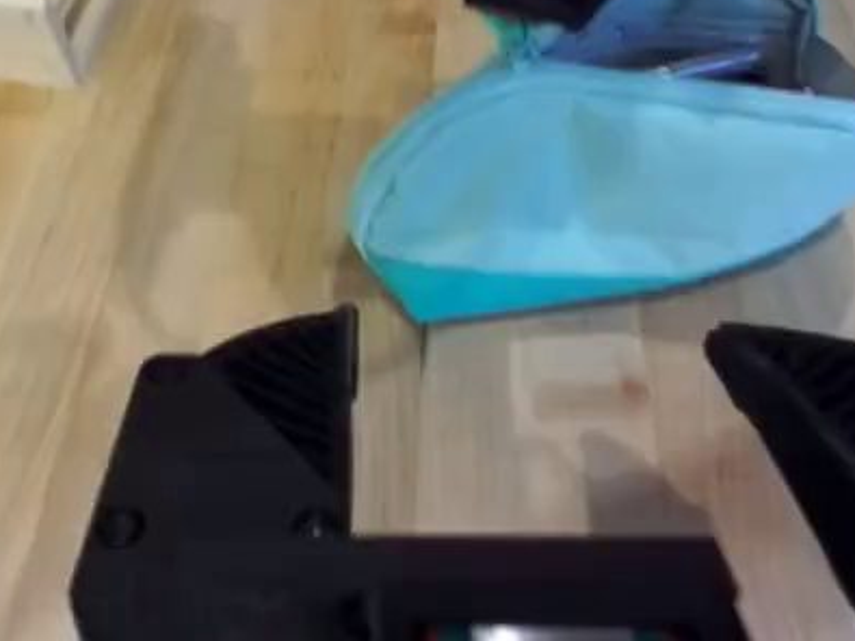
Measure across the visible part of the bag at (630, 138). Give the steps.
Real size: about 22.2 cm
Endpoints: (372, 268), (825, 41)
Apparent size = sqrt((825 - 372)^2 + (268 - 41)^2) = 507 px
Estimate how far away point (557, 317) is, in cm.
33.2
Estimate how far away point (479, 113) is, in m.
0.277
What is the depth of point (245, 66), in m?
0.408
